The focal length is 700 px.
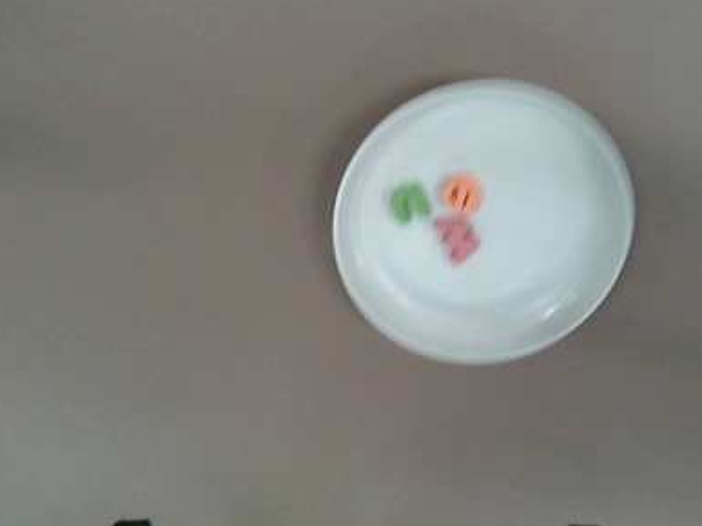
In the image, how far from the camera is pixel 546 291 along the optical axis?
0.495 metres

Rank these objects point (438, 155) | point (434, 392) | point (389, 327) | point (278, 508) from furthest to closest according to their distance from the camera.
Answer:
point (278, 508), point (434, 392), point (389, 327), point (438, 155)

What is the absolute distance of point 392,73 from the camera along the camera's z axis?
1.470 ft

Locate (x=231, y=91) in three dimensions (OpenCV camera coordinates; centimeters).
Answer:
(-7.6, -11.0, 46.1)

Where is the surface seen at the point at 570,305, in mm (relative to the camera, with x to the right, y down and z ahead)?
(157, 30, 490)

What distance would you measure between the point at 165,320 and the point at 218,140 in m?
0.147

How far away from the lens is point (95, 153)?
485 millimetres

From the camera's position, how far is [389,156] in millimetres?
463

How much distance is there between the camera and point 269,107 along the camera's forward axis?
1.521 ft

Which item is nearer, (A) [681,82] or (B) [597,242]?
(A) [681,82]

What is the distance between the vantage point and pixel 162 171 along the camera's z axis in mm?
487

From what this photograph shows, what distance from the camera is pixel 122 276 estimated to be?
1.716ft

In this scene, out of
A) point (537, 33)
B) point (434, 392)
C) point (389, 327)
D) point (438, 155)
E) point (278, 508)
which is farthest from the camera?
point (278, 508)

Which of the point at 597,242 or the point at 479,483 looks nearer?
the point at 597,242

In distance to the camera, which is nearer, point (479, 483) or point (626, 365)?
point (626, 365)

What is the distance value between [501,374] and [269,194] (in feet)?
0.728

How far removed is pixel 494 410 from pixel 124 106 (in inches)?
13.73

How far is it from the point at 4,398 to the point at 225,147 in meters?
0.284

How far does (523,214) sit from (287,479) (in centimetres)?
30.0

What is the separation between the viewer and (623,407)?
1.765 ft

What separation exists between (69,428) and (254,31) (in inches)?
13.97

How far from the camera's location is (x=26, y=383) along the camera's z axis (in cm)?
56.9

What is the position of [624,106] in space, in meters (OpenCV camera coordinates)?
(0.178, -0.102, 0.444)
